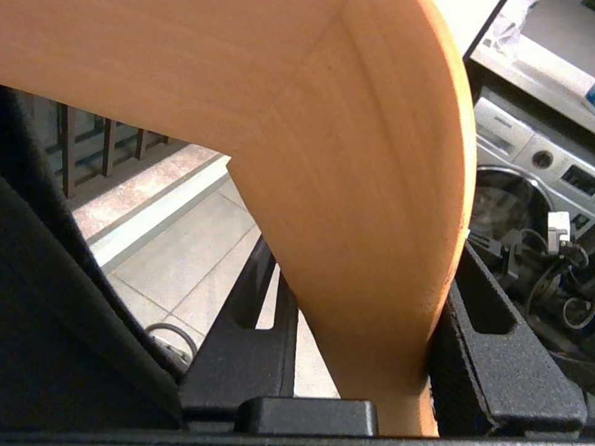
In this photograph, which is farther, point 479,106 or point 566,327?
point 479,106

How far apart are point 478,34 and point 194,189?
993 millimetres

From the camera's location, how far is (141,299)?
1326 millimetres

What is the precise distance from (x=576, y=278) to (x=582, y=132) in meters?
1.099

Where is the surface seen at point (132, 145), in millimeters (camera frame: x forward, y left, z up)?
(1159, 460, 217)

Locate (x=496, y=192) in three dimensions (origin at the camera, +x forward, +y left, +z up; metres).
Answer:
(1.258, -0.637, 0.099)

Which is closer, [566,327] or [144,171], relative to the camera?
[566,327]

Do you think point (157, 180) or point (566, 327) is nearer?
point (566, 327)

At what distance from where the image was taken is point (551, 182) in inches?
46.29

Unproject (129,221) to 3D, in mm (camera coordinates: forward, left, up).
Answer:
(1202, 484, 5)

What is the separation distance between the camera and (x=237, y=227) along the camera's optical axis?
1.703 m

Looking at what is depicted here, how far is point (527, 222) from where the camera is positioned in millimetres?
1255

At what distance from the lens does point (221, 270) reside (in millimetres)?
1519

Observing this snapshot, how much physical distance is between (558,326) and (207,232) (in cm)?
133.5

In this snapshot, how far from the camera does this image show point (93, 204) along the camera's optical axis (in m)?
1.053

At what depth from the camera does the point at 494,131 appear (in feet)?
3.849

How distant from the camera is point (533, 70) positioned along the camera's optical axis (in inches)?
49.98

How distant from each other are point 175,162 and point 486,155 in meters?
0.949

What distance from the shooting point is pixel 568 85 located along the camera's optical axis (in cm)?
130.4

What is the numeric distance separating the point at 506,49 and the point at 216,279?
1241 millimetres

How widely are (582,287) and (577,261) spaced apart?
0.036m
